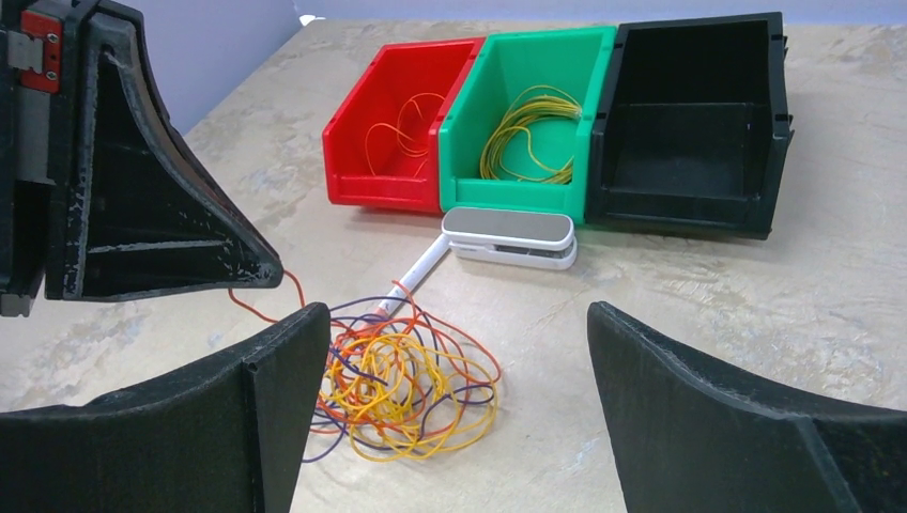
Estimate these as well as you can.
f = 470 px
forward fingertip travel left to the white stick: 17 centimeters
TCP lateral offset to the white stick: Left by 2 centimeters
